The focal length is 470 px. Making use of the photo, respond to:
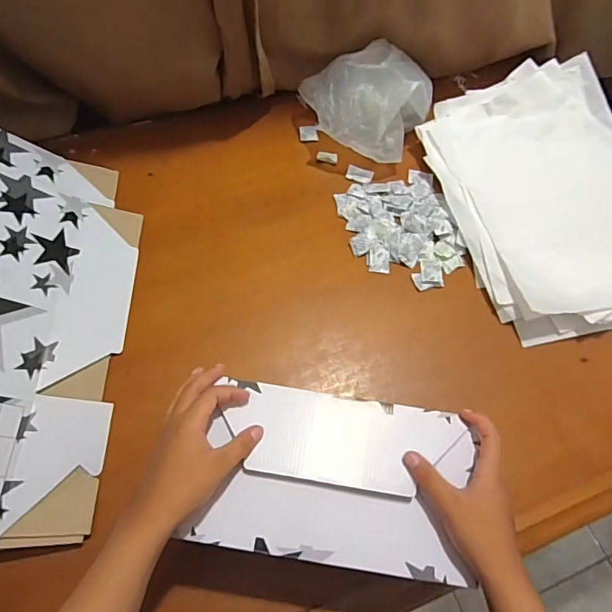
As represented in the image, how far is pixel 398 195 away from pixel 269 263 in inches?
9.00

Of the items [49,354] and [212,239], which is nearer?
[49,354]

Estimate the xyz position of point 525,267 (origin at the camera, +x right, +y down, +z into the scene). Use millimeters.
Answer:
(299, -53, 637)

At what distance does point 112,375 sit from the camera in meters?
0.58

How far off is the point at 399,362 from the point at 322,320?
11.4cm

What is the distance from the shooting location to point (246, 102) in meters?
0.80

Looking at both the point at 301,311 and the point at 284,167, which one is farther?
the point at 284,167

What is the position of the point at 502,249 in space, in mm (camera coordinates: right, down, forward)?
(273, -80, 649)

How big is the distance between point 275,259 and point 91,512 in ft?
1.26

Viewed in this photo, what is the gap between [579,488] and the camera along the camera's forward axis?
53.9 cm

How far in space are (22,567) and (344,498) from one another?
34.3 centimetres

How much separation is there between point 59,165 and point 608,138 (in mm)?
835

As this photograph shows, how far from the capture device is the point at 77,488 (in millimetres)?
509

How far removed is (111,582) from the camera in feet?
1.12

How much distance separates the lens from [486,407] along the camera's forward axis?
0.59m

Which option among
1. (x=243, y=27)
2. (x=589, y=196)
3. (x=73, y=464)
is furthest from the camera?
(x=589, y=196)

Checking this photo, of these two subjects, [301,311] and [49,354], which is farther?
[301,311]

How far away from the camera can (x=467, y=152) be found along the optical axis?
72.4cm

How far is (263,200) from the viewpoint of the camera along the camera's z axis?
72.6 centimetres

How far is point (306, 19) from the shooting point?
66.4 centimetres

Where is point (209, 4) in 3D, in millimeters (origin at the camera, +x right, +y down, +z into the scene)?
(-126, -395, 597)

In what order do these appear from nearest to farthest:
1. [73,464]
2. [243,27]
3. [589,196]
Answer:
[73,464] < [243,27] < [589,196]

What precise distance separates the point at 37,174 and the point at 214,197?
0.806 ft
